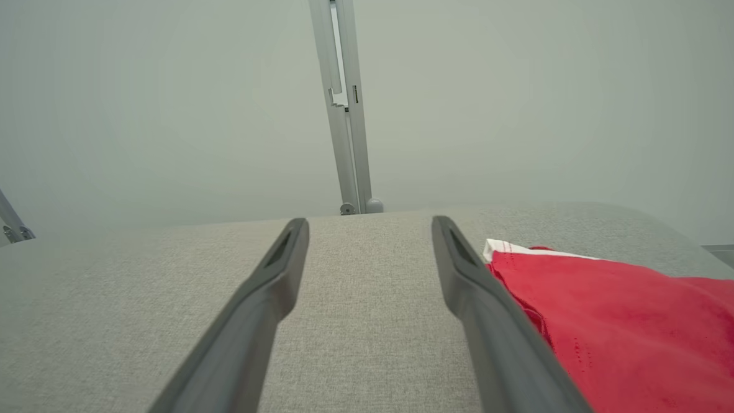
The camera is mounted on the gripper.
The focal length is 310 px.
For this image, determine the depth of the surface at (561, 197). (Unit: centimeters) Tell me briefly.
I'd estimate 70.3cm.
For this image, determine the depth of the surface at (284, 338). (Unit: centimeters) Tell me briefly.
I'd estimate 25.3cm.
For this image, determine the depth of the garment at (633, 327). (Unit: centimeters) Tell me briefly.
I'd estimate 17.3cm.
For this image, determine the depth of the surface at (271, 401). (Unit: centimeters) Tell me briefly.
I'd estimate 21.0cm.
